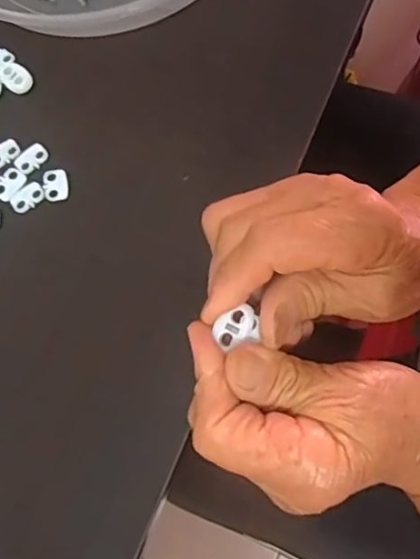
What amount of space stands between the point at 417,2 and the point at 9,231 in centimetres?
111.8

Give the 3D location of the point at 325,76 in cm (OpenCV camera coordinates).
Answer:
(7.9, -13.8, 36.6)

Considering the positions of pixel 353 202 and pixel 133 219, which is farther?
pixel 133 219

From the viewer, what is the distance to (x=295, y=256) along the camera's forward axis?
0.214 m

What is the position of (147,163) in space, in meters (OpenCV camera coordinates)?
(-0.037, -0.072, 0.345)

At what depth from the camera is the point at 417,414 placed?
0.750ft

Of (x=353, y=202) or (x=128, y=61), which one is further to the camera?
(x=128, y=61)

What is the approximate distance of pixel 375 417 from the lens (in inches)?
8.67

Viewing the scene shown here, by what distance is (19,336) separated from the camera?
33.1 centimetres

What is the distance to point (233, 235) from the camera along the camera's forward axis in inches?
9.09

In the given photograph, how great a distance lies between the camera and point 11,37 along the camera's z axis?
1.159ft

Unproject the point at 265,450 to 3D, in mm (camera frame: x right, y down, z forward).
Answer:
(21, 61, 215)

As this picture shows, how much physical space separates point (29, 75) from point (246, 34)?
0.138 m

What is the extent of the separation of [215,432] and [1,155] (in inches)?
8.43

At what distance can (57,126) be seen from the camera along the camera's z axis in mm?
340

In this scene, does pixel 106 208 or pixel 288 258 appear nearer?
pixel 288 258

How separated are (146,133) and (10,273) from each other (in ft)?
0.367

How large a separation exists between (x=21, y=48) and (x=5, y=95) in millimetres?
33

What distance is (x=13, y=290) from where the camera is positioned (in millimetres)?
329

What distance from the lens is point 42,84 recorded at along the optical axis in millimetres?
346

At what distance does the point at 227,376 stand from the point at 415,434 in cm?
7.8
